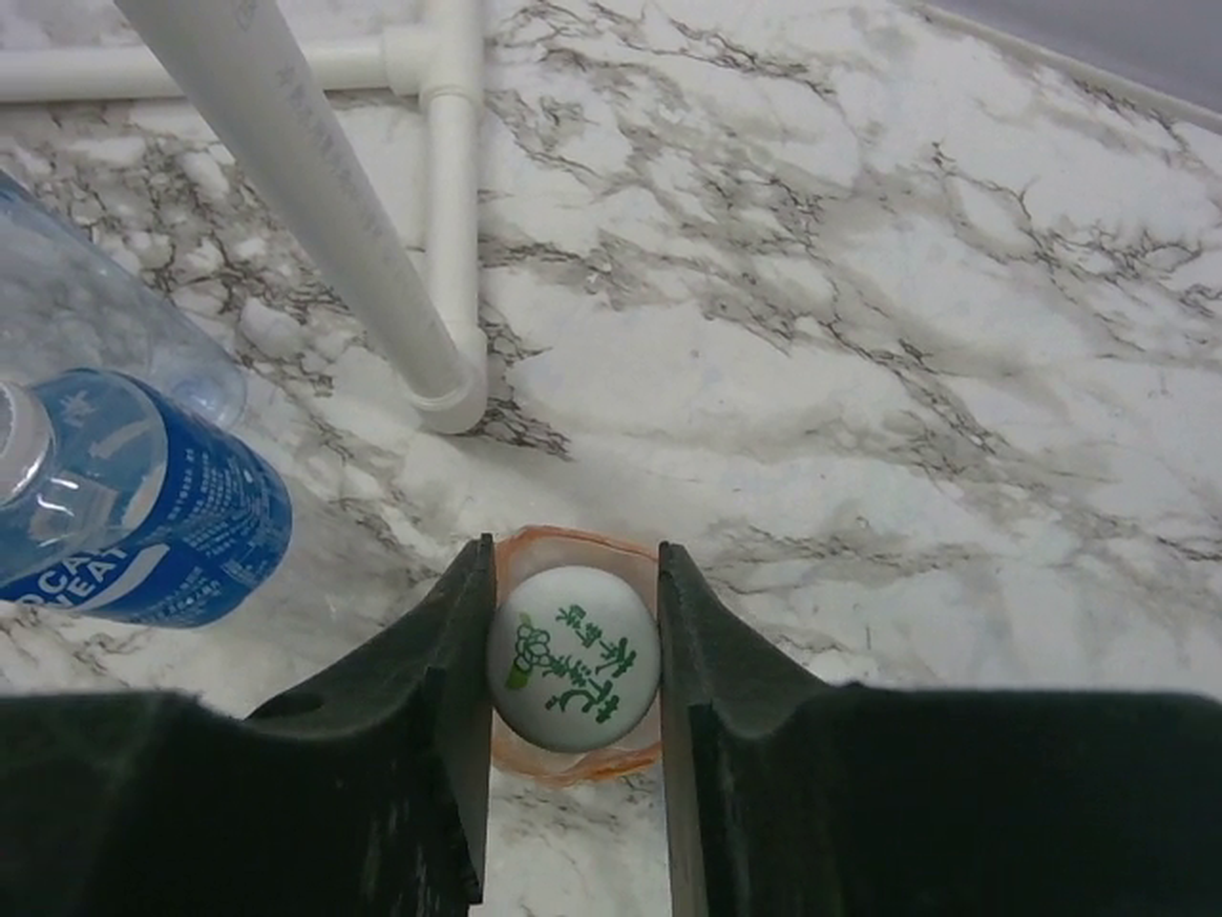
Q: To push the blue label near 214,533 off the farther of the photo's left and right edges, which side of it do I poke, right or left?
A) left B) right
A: A)
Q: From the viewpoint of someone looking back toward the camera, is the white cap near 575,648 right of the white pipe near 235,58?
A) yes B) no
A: B)
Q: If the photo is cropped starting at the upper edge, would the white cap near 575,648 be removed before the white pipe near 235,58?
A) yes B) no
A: B)
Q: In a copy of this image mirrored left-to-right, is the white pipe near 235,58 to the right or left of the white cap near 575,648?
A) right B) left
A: A)
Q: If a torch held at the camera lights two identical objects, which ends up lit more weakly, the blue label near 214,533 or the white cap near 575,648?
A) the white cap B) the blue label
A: B)
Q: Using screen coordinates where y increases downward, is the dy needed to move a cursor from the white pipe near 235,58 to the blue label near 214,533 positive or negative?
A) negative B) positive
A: B)
